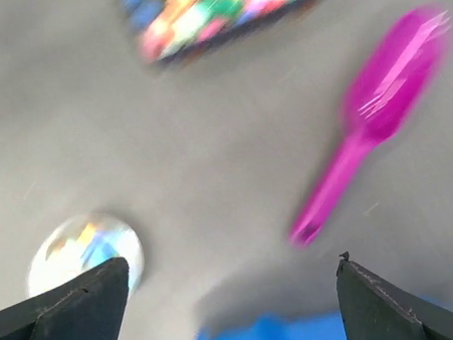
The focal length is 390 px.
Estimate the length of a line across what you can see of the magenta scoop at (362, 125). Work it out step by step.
Real span ≈ 26.8 cm
Edges: (290, 232), (441, 10)
Span in pixels = √((441 − 290)² + (232 − 10)²) = 268 px
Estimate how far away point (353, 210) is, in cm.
39.5
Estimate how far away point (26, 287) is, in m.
0.375
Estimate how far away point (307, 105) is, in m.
0.384
